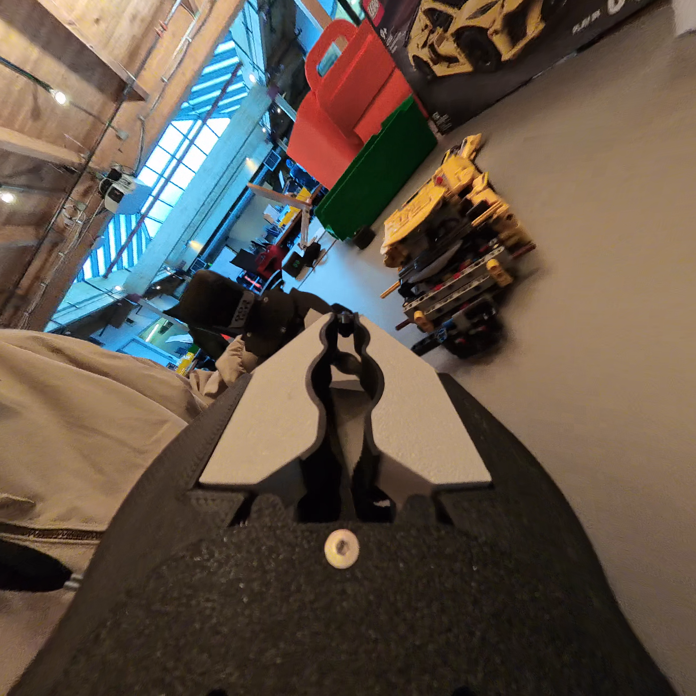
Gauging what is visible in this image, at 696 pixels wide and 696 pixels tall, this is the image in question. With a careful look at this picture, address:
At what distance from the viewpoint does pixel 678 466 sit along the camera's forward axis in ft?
0.339

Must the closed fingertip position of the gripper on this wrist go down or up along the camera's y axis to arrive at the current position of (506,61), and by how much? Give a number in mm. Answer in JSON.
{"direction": "up", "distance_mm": 391}

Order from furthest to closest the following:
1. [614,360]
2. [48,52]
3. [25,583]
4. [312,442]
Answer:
[48,52], [25,583], [614,360], [312,442]

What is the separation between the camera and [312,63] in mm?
699

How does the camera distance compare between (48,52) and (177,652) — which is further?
(48,52)

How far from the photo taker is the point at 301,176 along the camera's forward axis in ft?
13.696

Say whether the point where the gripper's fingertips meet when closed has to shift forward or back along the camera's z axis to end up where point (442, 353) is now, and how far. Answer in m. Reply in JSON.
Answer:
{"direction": "forward", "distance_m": 0.080}

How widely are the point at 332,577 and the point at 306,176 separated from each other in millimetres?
4869

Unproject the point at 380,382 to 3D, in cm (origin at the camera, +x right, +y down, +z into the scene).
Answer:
(1.0, 1.1, 9.2)

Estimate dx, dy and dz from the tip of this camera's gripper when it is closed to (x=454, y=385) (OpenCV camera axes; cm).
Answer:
(3.4, 2.7, -6.2)

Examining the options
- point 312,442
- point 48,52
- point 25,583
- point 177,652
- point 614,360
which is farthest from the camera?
point 48,52

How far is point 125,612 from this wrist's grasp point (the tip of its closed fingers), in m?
0.126

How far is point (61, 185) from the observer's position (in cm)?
418.2

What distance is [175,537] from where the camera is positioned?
5.5 centimetres

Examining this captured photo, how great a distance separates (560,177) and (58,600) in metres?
0.490

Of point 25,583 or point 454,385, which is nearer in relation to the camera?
point 454,385

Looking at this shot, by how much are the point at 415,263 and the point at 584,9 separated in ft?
1.192

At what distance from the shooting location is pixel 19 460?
0.247m

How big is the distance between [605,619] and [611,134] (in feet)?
1.060

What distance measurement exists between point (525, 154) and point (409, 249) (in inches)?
6.55

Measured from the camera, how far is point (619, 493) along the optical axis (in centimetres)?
11.1

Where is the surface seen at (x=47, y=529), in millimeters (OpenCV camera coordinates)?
(-229, 138, 223)

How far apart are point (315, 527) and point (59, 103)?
5.494 meters

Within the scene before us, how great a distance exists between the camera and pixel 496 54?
0.414m

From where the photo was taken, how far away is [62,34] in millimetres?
2908

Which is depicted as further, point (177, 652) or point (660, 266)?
point (660, 266)

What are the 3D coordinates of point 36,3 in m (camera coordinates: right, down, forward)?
(-2.739, -3.029, 2.564)
